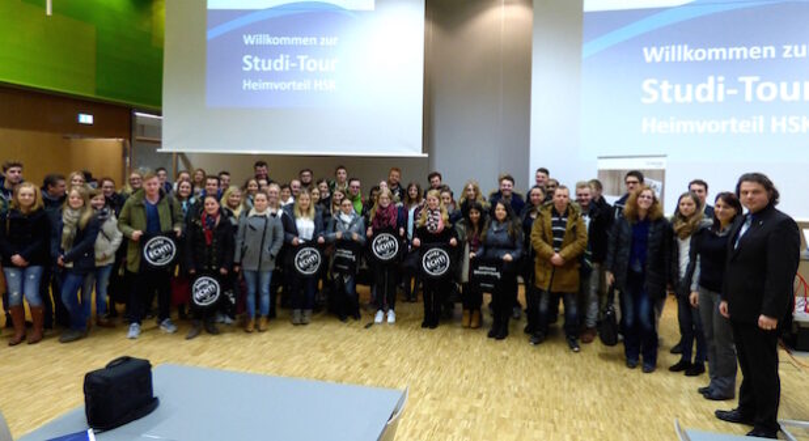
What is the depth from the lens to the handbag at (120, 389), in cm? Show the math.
Opposite edges: (121, 356), (120, 426)
Real size across the view ≈ 20.9 cm
Apparent size = sqrt((121 - 120)^2 + (426 - 356)^2) = 70 px
Focal length ≈ 510 px
Depth = focal length * real size / apparent size = 510 * 20.9 / 70 = 152.3 cm
